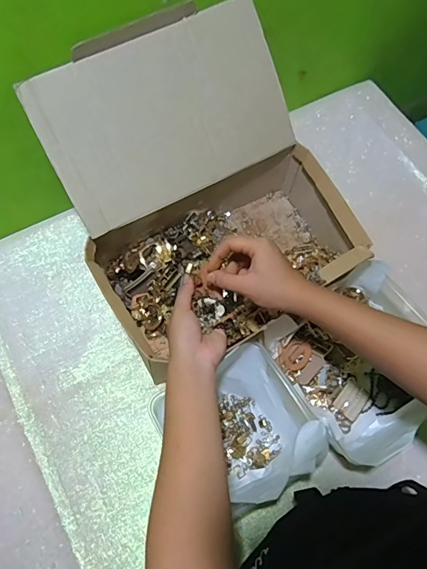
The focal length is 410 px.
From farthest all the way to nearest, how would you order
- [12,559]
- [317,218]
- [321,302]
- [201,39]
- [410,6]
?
1. [410,6]
2. [317,218]
3. [201,39]
4. [12,559]
5. [321,302]

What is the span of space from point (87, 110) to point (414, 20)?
2.052ft

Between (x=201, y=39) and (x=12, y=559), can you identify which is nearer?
(x=12, y=559)

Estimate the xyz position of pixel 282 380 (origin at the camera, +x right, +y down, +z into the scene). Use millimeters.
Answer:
(84, 119, 503)

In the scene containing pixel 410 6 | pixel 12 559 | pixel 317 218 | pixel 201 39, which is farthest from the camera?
pixel 410 6

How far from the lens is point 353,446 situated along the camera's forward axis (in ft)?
1.658

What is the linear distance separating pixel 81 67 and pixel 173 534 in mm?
508

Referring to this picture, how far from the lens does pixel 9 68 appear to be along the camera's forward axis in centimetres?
46.5

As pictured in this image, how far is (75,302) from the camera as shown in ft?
2.019

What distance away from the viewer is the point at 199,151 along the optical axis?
0.572 metres

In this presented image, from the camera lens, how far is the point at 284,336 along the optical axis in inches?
22.14

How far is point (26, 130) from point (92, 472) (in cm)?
43.8

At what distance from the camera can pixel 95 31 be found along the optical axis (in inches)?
19.08

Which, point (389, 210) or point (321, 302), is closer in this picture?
point (321, 302)

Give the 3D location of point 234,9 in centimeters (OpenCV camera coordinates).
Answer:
(2.5, -33.7, 53.8)

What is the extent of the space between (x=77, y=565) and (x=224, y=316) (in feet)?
1.125

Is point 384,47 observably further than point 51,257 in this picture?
Yes

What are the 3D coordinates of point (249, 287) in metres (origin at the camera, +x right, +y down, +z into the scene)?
(0.038, 0.004, 0.443)

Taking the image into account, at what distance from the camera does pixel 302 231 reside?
65.8cm

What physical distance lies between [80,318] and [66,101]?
286mm

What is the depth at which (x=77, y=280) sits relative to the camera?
631 millimetres

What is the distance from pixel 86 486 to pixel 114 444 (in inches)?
2.36

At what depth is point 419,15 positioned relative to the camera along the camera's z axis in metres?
0.774
